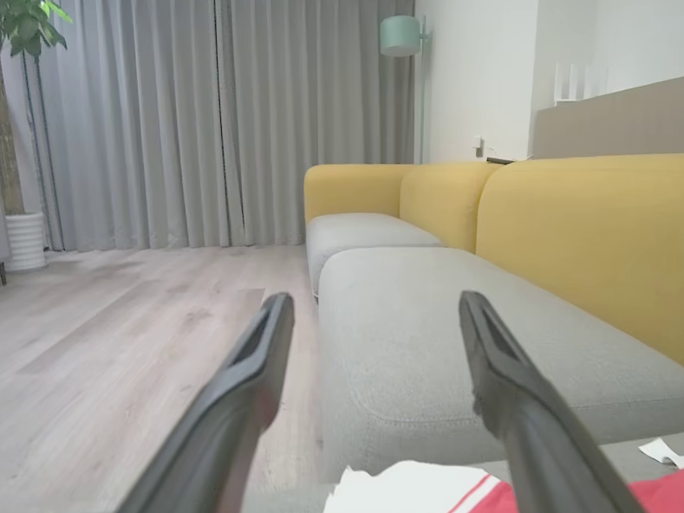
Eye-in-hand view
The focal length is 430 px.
Q: Could you estimate how far the spot at x=563, y=126 is from the camera (centimeters)? Roughly is fine. Leave out the unit.
A: 155
Q: I need the actual distance from the spot at x=563, y=126 to the spot at x=41, y=399, not the on-screen one. I need it in centimeters. Roughly is fine. Leave out the unit.
A: 195
Q: Nearer to camera: the spot at x=278, y=210, or the spot at x=41, y=399?
A: spot at x=41, y=399
Q: What's the camera depth reading for the spot at x=516, y=74 (centimeters)? Roughly is fine. Leave out the unit.
A: 186
Q: What distance is there between the spot at x=408, y=144 and the spot at x=169, y=190 (centimeters)? Roughly is fine. Leave out the unit.
A: 199
Q: Can you estimate how far the spot at x=215, y=123 is from the spot at x=278, y=210 (centimeters)? Roughly is fine. Leave out the unit.
A: 83
Q: From the camera, how far is the spot at x=169, y=190 (centimeters)? Roughly is fine. Leave out the unit.
A: 348
